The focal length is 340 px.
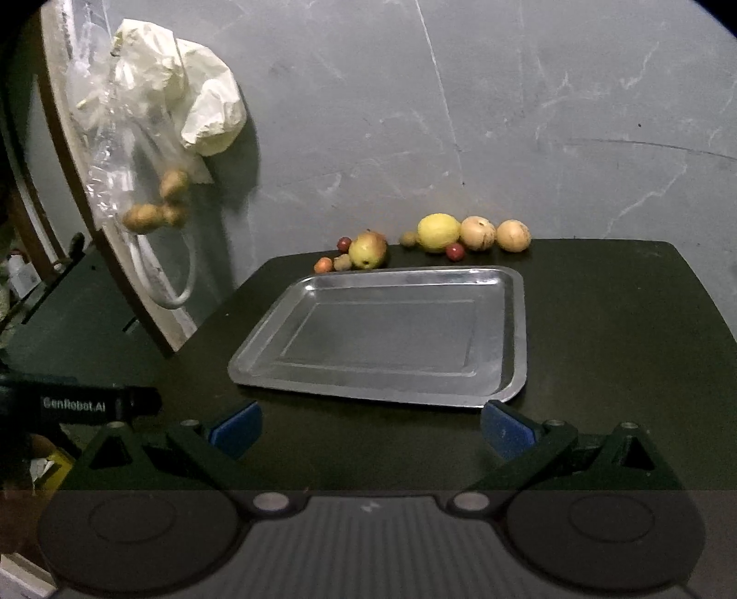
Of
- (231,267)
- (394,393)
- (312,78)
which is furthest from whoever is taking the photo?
(231,267)

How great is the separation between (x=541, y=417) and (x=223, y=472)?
0.220 m

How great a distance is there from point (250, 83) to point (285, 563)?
583mm

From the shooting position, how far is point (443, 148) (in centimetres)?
40.5

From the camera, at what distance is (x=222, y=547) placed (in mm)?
41

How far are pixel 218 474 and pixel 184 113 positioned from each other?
0.556m

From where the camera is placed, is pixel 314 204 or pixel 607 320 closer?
pixel 607 320

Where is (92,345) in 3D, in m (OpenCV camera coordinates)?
(-0.849, 0.064, 0.777)

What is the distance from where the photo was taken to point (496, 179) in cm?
40.3

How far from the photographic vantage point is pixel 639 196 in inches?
12.92

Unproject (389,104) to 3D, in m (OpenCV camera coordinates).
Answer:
(0.018, -0.290, 0.390)

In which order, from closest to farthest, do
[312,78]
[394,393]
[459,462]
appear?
[459,462] < [394,393] < [312,78]

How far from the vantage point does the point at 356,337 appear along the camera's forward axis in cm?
35.6

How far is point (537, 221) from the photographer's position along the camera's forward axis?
0.415m

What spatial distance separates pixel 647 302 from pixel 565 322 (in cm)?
10.4

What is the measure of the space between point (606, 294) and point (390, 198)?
0.319 m

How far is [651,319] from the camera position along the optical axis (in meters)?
0.255

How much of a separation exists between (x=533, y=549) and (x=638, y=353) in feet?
0.913

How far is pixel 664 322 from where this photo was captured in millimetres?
246

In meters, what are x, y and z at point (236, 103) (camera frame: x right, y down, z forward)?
(-0.206, -0.326, 0.404)

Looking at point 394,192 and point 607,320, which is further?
point 394,192

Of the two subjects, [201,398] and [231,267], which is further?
[231,267]

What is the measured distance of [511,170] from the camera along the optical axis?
38.8 centimetres
